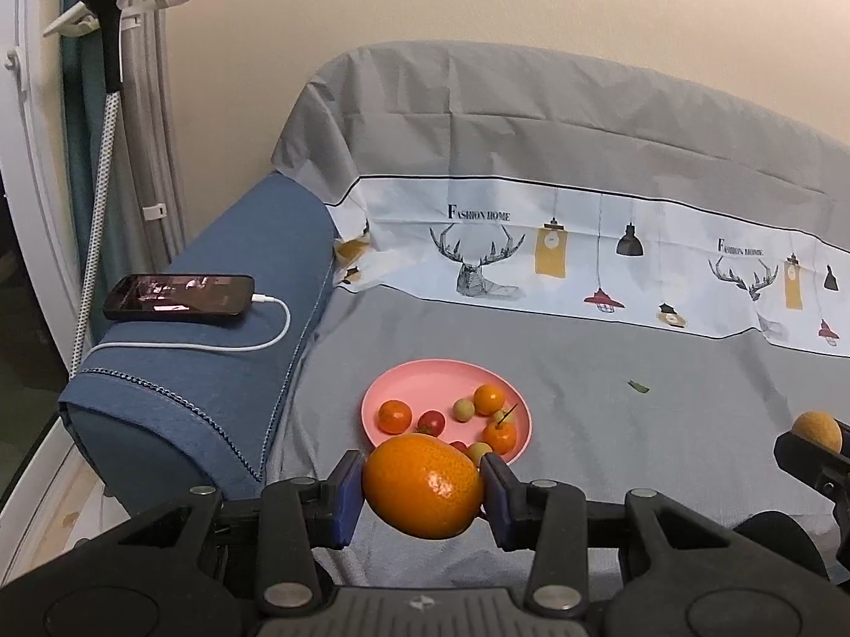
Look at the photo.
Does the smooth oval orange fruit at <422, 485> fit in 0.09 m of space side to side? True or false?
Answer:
True.
